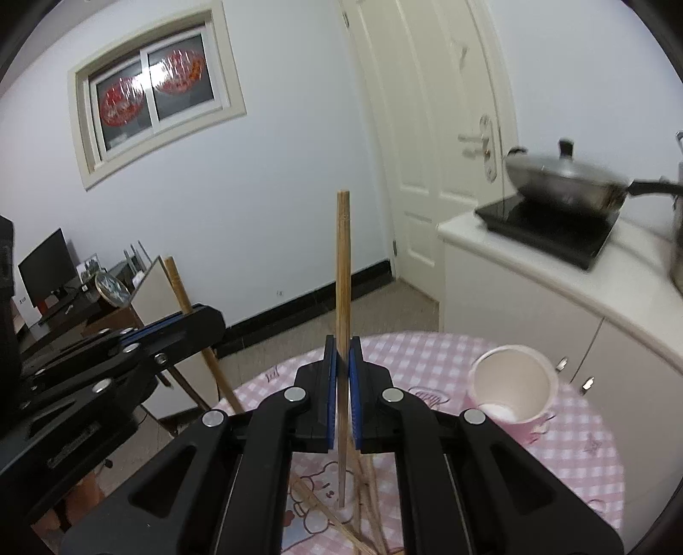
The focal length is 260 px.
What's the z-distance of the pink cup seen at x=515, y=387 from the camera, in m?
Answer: It's 0.199 meters away.
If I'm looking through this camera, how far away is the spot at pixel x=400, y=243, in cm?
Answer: Approximately 164.9 centimeters.
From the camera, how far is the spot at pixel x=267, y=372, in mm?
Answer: I'd say 382 millimeters.
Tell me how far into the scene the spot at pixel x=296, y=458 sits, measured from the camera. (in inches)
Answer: Looks like 9.9 inches.
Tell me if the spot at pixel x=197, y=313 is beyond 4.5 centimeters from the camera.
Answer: Yes
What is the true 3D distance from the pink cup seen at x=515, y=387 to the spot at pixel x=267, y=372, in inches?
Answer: Around 13.3 inches.
